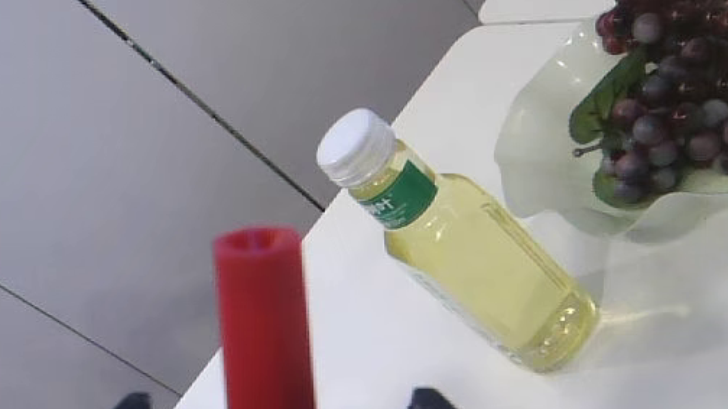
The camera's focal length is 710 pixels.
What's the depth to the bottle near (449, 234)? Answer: 15.5 inches
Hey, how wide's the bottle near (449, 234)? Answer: 2.5 inches
